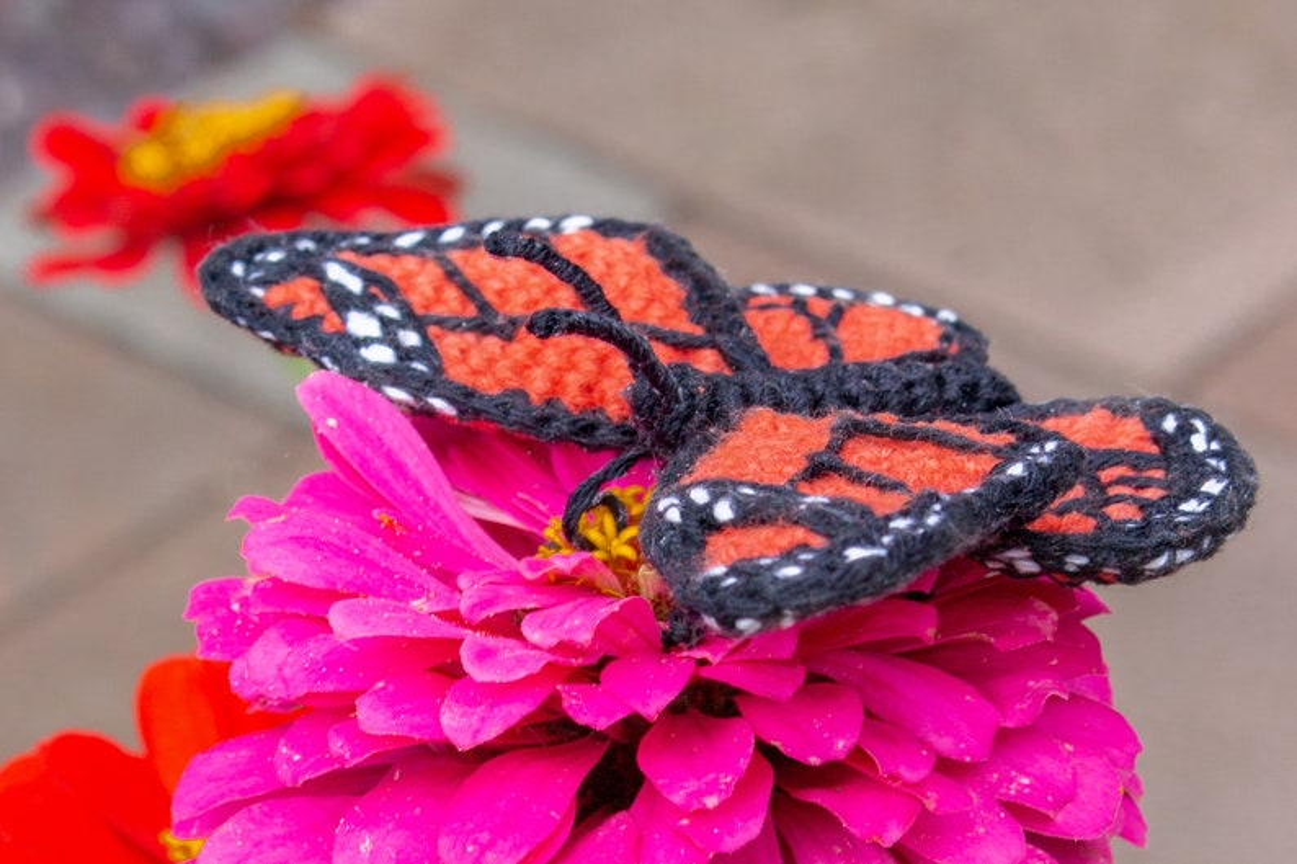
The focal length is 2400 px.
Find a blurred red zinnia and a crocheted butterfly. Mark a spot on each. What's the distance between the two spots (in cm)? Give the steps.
Blurred red zinnia: at (236, 175), depth ≈ 36.7 cm
Crocheted butterfly: at (748, 412), depth ≈ 19.1 cm
Difference across the image ≈ 8.1 cm
Depth difference = 36.7 - 19.1 = 17.6 cm
Distance = sqrt(difference across the image^2 + depth difference^2) = sqrt(8.1^2 + 17.6^2) = 19.4 cm
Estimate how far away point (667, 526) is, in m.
0.17
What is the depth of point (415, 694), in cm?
18.4
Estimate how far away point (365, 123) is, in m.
0.39
